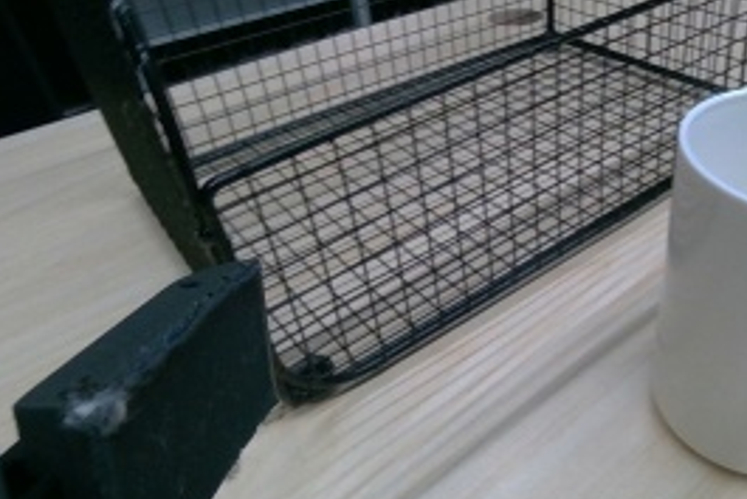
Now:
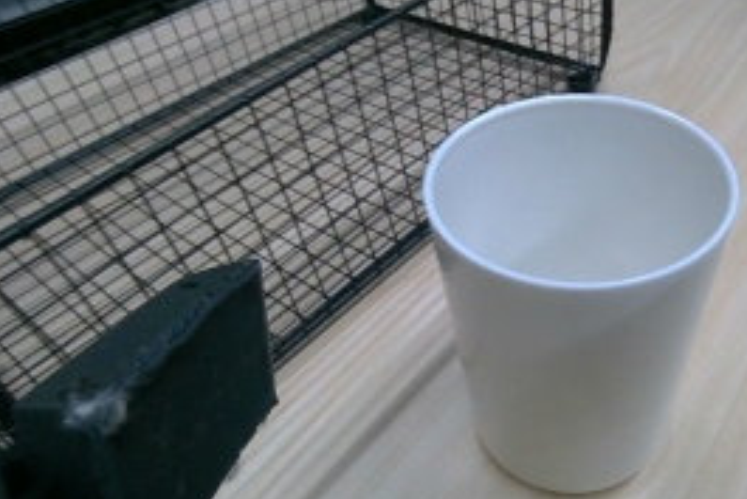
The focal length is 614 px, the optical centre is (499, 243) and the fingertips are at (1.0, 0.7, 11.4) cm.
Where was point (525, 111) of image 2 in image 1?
out of view
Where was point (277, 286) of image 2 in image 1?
[444, 264]
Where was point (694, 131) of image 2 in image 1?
out of view
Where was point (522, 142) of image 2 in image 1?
out of view
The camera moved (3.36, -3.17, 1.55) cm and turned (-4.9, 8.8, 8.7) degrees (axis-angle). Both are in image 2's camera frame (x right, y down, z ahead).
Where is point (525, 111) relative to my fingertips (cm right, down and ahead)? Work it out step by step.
Same point in image 1: out of view, so can't triangulate
Depth by eye: about 16.9 cm
Right of the camera = (x - centre x) * depth / focal length = (525 - 499) * 16.9 / 614 = 0.7 cm
Down from the camera = (y - centre y) * depth / focal length = (111 - 243) * 16.9 / 614 = -3.6 cm
Offset = (right, down, depth) - fingertips = (0.7, -3.6, 16.9) - (1.0, 0.7, 11.4) = (-0.3, -4.3, 5.5) cm
Would the fingertips close on that exact spot? no
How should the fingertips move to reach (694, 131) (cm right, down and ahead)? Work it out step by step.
Same point in image 1: out of view, so can't triangulate
Depth by eye: about 15.4 cm
Right of the camera = (x - centre x) * depth / focal length = (694 - 499) * 15.4 / 614 = 4.9 cm
Down from the camera = (y - centre y) * depth / focal length = (131 - 243) * 15.4 / 614 = -2.8 cm
Offset = (right, down, depth) - fingertips = (4.9, -2.8, 15.4) - (1.0, 0.7, 11.4) = (3.9, -3.5, 4.0) cm
Would the fingertips close on that exact spot? no
